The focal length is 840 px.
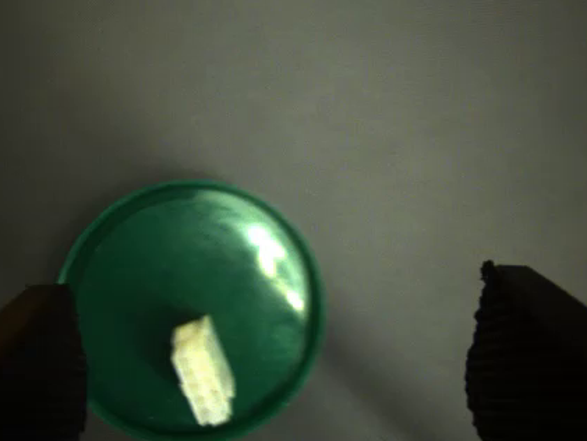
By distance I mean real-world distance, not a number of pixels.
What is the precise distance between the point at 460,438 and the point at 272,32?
12.4 centimetres

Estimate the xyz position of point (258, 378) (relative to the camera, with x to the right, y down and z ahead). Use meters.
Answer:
(-0.008, 0.034, 0.184)

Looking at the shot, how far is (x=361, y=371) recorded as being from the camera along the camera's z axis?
0.696ft

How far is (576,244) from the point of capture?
24.9cm

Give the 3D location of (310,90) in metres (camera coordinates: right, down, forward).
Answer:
(0.005, -0.038, 0.245)

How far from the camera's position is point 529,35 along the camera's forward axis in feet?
0.87

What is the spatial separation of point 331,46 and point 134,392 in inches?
4.63

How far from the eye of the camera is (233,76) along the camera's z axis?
0.795ft

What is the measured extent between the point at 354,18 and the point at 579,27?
0.07m

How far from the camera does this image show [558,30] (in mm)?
267

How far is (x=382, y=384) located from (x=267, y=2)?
115mm

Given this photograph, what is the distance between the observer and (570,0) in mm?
269

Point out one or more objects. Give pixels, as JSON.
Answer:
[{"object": "white terminal", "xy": [202, 369]}, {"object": "green lid", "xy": [188, 310]}]

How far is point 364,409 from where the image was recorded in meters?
0.21

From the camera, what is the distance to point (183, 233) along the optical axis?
0.625 feet
